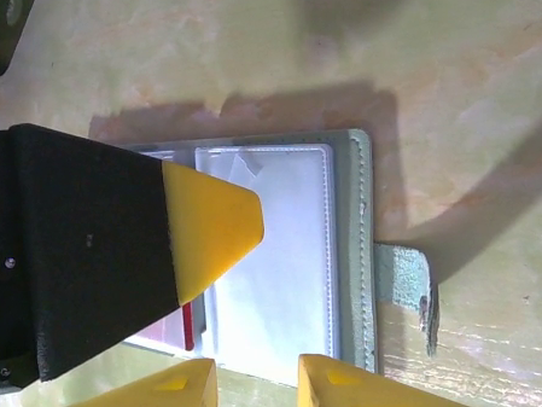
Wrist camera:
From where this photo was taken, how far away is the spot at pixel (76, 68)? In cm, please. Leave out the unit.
24
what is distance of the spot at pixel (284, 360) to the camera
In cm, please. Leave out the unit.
19
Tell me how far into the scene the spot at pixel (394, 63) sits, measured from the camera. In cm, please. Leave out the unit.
16
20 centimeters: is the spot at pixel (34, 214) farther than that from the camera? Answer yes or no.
No.
